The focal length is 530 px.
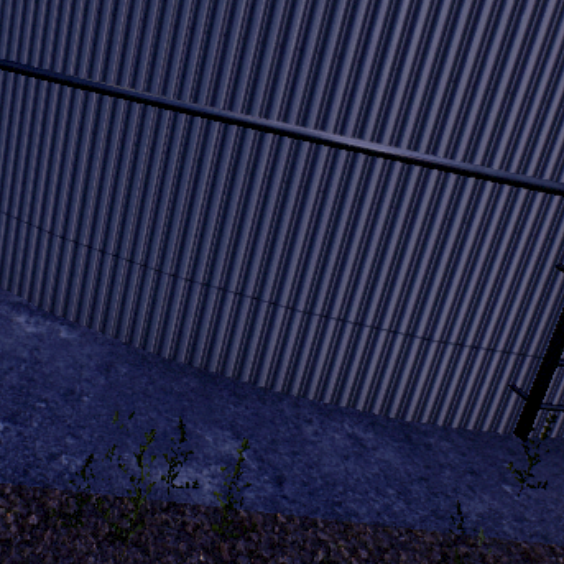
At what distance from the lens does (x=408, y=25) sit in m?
4.89

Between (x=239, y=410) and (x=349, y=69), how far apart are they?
3528 mm

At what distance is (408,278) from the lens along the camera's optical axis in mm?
5787

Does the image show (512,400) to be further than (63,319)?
Yes

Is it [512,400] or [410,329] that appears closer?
[410,329]

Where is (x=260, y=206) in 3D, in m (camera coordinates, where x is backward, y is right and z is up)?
(-5.45, -0.25, 0.80)

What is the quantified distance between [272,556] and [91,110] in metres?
4.48

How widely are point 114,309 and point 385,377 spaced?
310cm

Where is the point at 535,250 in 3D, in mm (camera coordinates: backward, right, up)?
(-5942, 2524, 380)

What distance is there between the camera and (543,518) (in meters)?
5.49

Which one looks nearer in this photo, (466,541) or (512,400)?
(466,541)

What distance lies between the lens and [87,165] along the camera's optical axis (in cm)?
557

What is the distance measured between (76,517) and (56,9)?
198 inches

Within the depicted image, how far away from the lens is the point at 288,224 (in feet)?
18.0

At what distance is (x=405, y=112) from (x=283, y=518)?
371cm

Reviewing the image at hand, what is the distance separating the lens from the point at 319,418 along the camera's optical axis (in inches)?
231

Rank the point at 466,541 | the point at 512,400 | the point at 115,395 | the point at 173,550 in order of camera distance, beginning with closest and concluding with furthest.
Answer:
the point at 173,550 → the point at 466,541 → the point at 115,395 → the point at 512,400

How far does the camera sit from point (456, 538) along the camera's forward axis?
478 centimetres

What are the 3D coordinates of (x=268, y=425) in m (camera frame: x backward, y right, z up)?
(-5.47, -0.18, -1.37)

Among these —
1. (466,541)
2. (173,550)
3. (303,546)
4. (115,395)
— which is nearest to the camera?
(173,550)

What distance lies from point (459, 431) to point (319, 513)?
99.3 inches

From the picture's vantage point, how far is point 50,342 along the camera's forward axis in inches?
220

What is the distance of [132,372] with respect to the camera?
556cm
